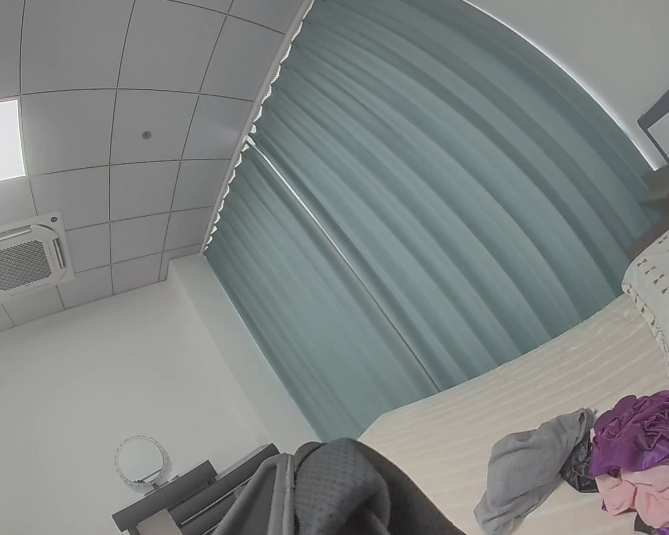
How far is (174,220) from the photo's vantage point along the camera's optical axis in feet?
8.812

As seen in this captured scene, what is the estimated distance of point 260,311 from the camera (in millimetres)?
2896

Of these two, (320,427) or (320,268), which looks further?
(320,427)

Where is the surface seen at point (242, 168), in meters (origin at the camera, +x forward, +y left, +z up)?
(2.620, 0.844, 0.963)

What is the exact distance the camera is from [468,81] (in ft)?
4.463

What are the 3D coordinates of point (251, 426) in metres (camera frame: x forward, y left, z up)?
(2.650, 0.842, -1.653)

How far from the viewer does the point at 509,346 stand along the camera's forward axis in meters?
1.488

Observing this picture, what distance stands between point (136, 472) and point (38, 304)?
2002mm

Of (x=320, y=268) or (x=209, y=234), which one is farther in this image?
(x=209, y=234)

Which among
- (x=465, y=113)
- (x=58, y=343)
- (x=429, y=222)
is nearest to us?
(x=465, y=113)

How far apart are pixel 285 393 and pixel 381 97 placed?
278.4 cm

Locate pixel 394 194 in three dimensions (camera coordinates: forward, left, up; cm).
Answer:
(177.2, -37.2, 44.5)

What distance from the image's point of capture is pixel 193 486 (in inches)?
72.89

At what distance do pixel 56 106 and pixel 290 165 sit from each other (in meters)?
1.691

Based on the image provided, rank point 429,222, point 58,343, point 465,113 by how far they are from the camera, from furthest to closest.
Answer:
1. point 58,343
2. point 429,222
3. point 465,113

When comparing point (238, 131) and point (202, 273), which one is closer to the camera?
point (238, 131)

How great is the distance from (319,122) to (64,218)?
6.976 ft

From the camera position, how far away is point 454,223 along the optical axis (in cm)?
158.7

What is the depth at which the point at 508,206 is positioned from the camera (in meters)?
1.396

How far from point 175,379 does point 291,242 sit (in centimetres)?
194.0

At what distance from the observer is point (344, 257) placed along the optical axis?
2.093m

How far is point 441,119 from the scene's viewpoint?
150.1cm

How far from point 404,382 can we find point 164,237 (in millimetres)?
2721
